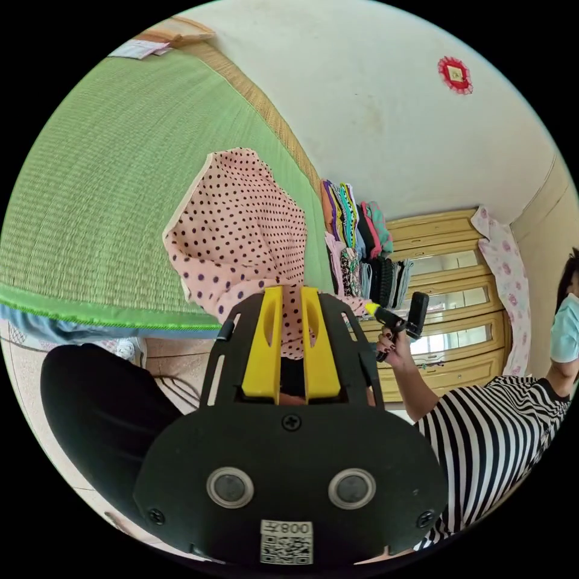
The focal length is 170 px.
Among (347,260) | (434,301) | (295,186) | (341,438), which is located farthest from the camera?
(434,301)

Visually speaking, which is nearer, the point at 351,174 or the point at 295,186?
the point at 295,186

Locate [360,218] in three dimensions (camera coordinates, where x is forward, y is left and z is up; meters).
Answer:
(1.435, -0.642, 0.723)

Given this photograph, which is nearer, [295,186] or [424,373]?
[295,186]

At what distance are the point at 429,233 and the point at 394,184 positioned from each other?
0.764m

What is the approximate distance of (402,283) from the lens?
1324 mm

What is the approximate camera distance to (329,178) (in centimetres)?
122.0

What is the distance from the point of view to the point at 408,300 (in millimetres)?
1594

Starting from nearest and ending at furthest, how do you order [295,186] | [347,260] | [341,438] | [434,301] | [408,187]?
[341,438] < [295,186] < [347,260] < [408,187] < [434,301]

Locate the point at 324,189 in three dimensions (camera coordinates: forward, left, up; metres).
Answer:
(1.134, -0.242, 0.803)

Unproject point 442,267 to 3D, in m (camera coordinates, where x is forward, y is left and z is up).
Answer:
(1.442, -1.685, 0.304)

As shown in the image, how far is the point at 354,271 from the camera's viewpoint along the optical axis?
1001 millimetres

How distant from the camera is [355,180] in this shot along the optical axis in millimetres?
1225

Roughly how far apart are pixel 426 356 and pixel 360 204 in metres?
1.739

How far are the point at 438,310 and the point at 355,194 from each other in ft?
4.926

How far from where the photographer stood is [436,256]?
148.0cm

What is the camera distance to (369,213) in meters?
1.393

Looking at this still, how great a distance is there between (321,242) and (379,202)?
3.771 feet

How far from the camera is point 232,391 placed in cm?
6.0

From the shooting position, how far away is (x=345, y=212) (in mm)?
1059

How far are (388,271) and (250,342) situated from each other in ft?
5.187

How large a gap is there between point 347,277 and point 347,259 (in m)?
0.114
